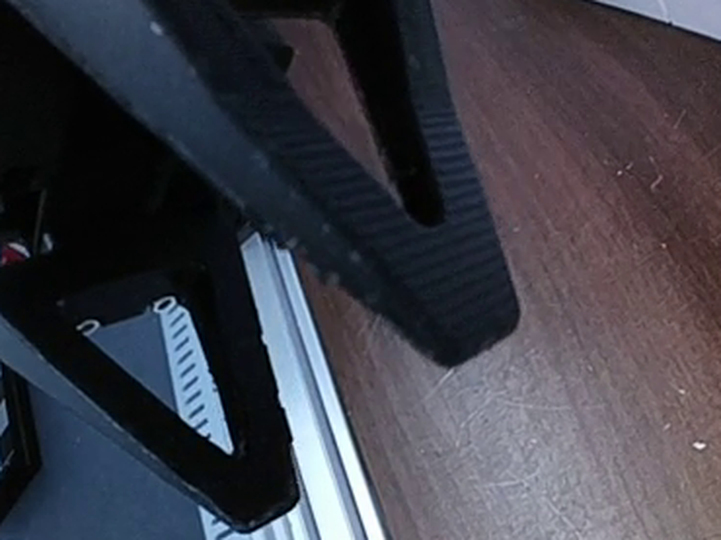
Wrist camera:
### How far is the spot at pixel (324, 108) located from the spot at pixel (476, 16)? In inches, please.
4.8 inches

### what is distance of the spot at pixel (394, 215) to the camera
In inches, please.
2.9 inches

### distance the spot at pixel (394, 215) and the spot at pixel (493, 133)
In inches, please.
11.7 inches

### Taking the spot at pixel (647, 338) as the closer one, how much farther is the spot at pixel (476, 16)? In inches, please.
4.7 inches

### What distance is the spot at pixel (324, 108) from the camera at? In inches, please.
17.6 inches

### In this photo, does the spot at pixel (16, 420) lie less than 30 inches from the point the shot was taken from? Return a boolean.
true

### Which is the more faraway one, the spot at pixel (673, 464) or the spot at pixel (493, 133)?
the spot at pixel (493, 133)

### what is distance between the spot at pixel (16, 420) and the spot at pixel (673, 464)
In inches, please.
21.8 inches

